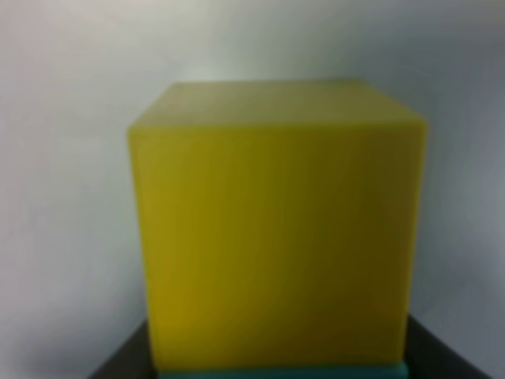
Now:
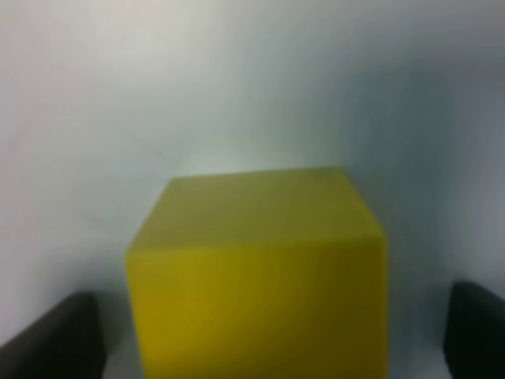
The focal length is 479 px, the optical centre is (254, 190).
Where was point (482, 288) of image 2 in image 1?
on the gripper
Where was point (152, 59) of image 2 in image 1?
out of view
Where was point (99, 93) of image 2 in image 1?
out of view
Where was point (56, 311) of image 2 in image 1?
on the gripper
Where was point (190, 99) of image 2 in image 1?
out of view
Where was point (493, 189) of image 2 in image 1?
out of view
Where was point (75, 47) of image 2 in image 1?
out of view
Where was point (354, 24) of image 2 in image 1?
out of view
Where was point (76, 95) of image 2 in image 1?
out of view
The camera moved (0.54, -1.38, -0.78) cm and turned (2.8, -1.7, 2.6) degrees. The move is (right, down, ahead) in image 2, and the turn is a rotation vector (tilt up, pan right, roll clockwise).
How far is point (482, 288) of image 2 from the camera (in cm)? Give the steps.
In image 1: it moves with the camera, so can't triangulate
Depth ≈ 11.2 cm
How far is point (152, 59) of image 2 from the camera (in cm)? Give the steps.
In image 1: out of view, so can't triangulate
Depth ≈ 10.9 cm
